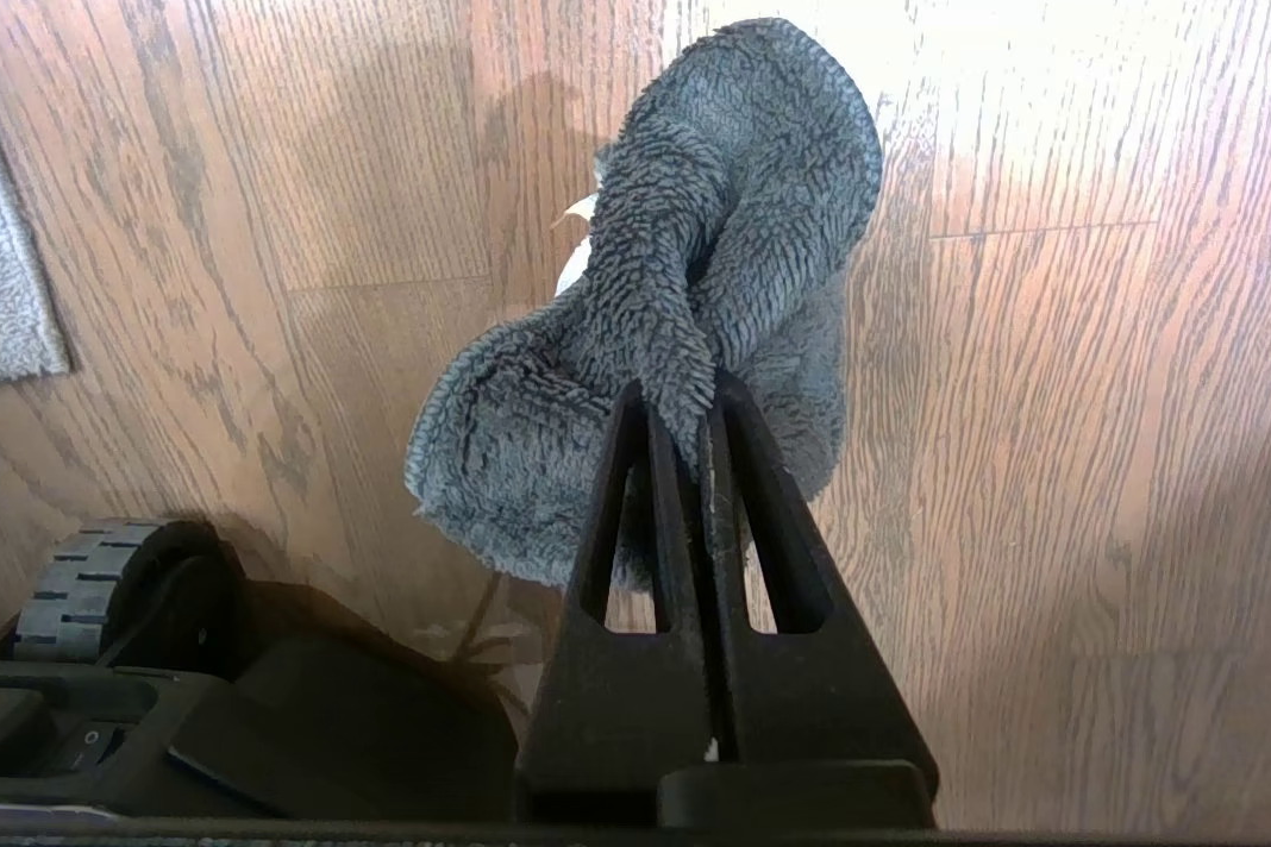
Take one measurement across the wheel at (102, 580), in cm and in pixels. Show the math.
Actual span ≈ 6.2 cm
Endpoints: (66, 539), (135, 619)
Span in the image = √((135 − 66)² + (619 − 539)²) = 106 px
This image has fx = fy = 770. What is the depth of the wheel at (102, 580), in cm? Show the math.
Distance from the camera = focal length × actual span ÷ span in the image = 770 × 6.2 ÷ 106 = 45.0 cm
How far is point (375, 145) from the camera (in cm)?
43.2
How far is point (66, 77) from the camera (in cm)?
42.3
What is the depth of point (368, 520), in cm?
53.1
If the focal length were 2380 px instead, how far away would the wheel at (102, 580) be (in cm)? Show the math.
Distance from the camera = focal length × actual span ÷ span in the image = 2380 × 6.2 ÷ 106 = 139.2 cm
